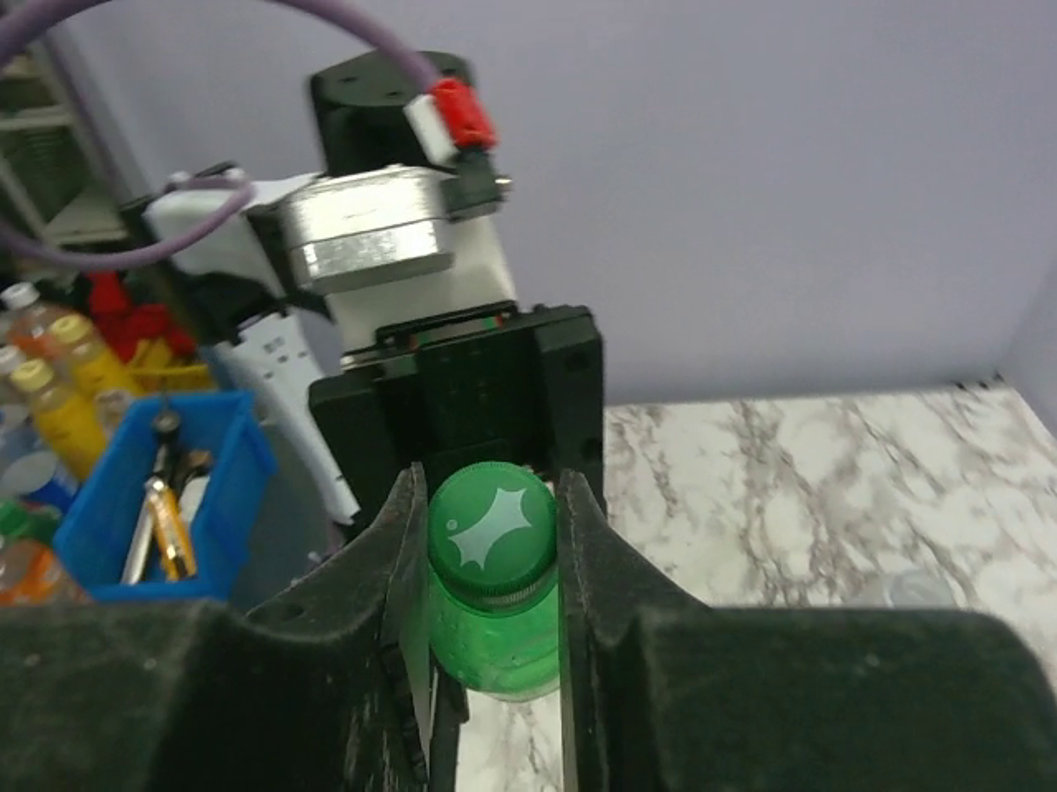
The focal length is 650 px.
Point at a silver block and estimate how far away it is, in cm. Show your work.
Position in the image: (365, 230)
Endpoints: (286, 244), (445, 214)
Apparent size = √((445 - 286)² + (244 - 214)²) = 162 px
Physical size ≈ 4.2 cm
Distance from the camera = focal length · physical size / apparent size = 650 · 4.2 / 162 = 16.9 cm
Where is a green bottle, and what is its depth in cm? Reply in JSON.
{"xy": [492, 540], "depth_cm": 12.4}
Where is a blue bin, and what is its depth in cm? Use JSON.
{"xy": [93, 537], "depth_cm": 68.9}
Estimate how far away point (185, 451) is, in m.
0.794
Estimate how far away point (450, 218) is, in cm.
17.9
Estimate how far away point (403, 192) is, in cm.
16.7
